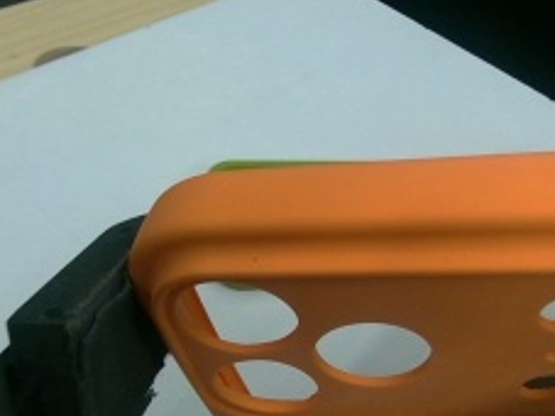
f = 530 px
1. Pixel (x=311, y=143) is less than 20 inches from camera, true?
Yes.
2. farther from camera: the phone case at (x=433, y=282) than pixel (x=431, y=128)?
No.
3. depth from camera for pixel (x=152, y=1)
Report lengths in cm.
It's about 44.9 centimetres away.
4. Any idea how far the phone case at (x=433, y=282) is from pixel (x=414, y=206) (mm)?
Looks like 9 millimetres.
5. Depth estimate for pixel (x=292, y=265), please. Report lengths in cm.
It's about 6.4 centimetres away.
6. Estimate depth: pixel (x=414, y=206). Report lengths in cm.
Its depth is about 6.0 centimetres.
